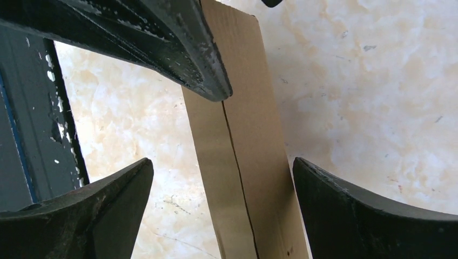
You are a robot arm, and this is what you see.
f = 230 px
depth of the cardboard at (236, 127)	11 cm.
